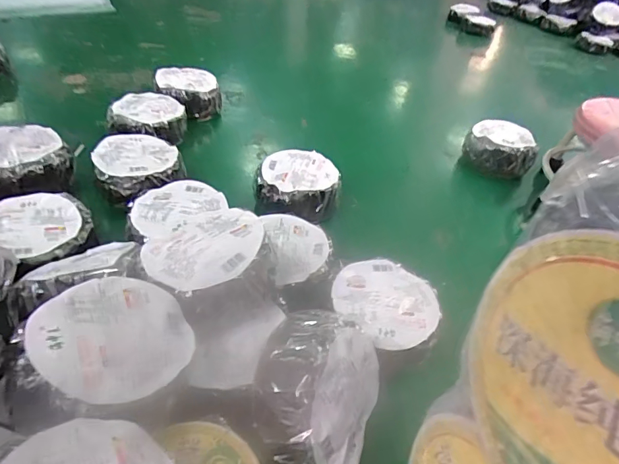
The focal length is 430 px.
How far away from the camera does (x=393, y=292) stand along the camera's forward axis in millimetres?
661

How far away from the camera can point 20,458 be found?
317mm

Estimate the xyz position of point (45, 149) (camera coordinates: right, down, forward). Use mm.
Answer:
(-529, -164, 868)

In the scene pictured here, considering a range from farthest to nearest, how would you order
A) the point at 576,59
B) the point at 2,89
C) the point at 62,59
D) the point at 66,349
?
the point at 576,59 → the point at 62,59 → the point at 2,89 → the point at 66,349

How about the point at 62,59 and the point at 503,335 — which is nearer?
the point at 503,335

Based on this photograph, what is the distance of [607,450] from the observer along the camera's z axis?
0.158 meters

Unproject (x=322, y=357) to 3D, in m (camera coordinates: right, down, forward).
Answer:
(0.014, 0.134, 0.461)

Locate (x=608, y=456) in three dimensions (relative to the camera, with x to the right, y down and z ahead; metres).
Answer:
(0.109, 0.082, 0.159)

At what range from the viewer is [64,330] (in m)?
0.430

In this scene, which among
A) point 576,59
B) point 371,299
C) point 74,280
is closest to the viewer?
point 74,280

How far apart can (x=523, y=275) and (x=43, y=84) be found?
147.4 centimetres

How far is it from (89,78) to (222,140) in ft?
1.549

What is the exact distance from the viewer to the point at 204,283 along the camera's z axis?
53.1 cm

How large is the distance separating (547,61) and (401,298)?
1761 mm

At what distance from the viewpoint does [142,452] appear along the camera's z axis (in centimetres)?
37.1

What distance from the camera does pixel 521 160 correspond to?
1.084 metres

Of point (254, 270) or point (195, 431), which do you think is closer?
point (195, 431)

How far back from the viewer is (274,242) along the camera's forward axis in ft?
2.343

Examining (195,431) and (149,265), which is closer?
(195,431)

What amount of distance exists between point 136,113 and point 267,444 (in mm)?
825

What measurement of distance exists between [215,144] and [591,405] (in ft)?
3.883

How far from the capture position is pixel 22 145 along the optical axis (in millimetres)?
857

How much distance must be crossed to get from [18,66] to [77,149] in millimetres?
534
